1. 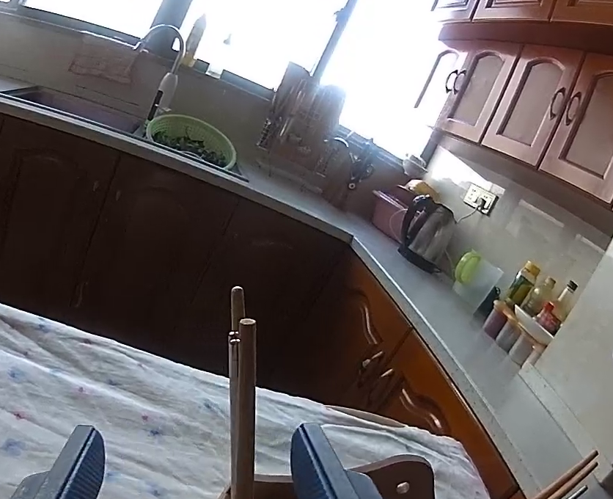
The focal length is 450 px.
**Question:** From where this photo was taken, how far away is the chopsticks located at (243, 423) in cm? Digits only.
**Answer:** 14

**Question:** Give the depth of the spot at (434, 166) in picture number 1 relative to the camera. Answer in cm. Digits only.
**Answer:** 216

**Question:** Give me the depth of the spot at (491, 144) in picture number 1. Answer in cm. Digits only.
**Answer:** 138

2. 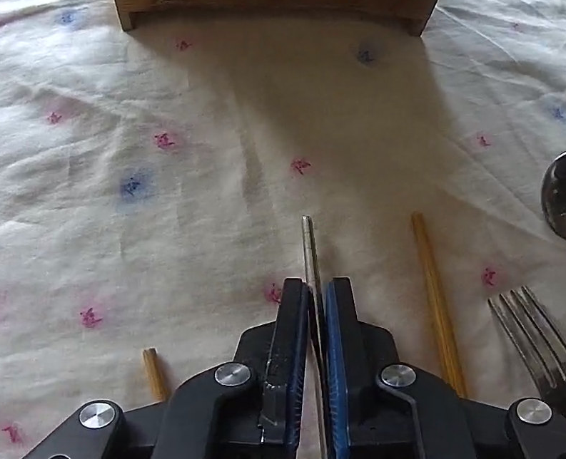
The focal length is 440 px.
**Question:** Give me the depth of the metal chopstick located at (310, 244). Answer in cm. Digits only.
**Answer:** 14

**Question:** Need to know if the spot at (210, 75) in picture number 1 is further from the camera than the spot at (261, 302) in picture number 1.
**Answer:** yes

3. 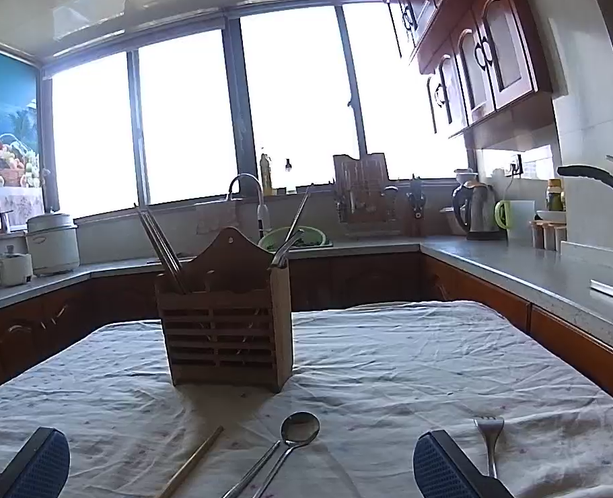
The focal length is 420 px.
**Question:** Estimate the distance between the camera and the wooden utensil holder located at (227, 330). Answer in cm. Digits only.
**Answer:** 46

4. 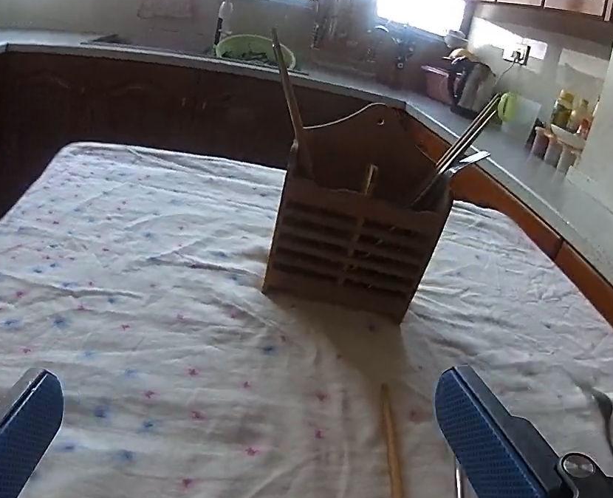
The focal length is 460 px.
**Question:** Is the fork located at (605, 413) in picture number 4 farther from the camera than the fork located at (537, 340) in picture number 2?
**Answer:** yes

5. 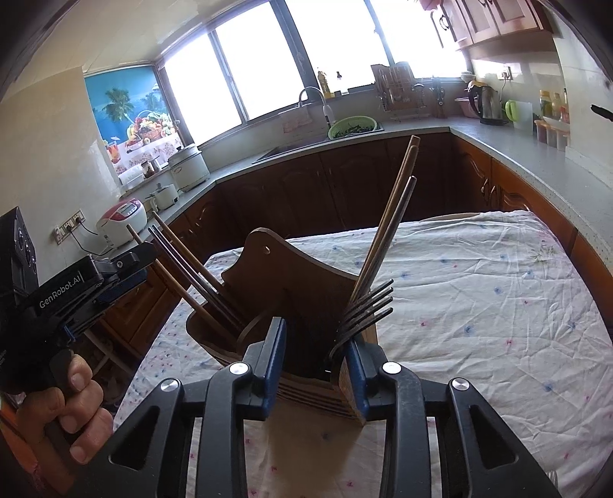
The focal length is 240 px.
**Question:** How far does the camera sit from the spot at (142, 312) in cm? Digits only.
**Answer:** 88

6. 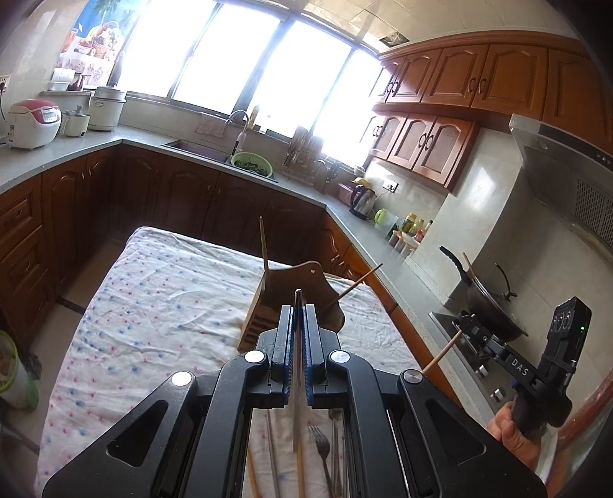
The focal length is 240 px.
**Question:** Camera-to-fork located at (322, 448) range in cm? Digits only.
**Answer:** 28

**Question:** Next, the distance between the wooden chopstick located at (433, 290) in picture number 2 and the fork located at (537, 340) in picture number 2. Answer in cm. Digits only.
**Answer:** 5

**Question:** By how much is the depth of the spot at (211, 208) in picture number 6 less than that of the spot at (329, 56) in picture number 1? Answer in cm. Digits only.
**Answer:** 48

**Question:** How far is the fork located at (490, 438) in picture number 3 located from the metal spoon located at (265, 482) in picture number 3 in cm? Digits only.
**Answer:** 19

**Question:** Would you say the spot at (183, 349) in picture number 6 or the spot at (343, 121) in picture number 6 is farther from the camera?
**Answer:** spot at (343, 121) in picture number 6

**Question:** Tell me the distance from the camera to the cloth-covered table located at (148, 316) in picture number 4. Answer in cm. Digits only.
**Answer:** 36

